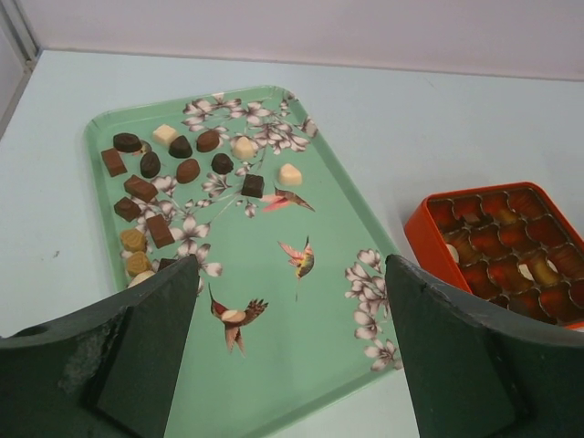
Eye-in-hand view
depth of the green tray at (x=319, y=228)
Answer in m. Format: JSON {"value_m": 0.445}
Give me the depth of the chocolate at (x=188, y=170). Answer in m. Format: JSON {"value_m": 0.452}
Next: depth of point (x=552, y=30) minus depth of point (x=390, y=323). Answer in m. Format: JSON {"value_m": 0.266}
i need the depth for point (x=378, y=265)
Answer in m. Format: JSON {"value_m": 0.427}
If I'm looking through this camera, how far away is point (x=354, y=199) (m)? Format: JSON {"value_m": 0.475}
Can you tell how far point (x=329, y=370) is from the camera (m)? Format: JSON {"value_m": 0.353}
If I drew a straight line from point (x=378, y=265) to the green tray at (x=319, y=228), how long would it be (m)? Format: JSON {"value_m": 0.084}
Out of point (x=56, y=31) and point (x=224, y=307), which one is the farther away? Format: JSON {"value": "point (x=56, y=31)"}
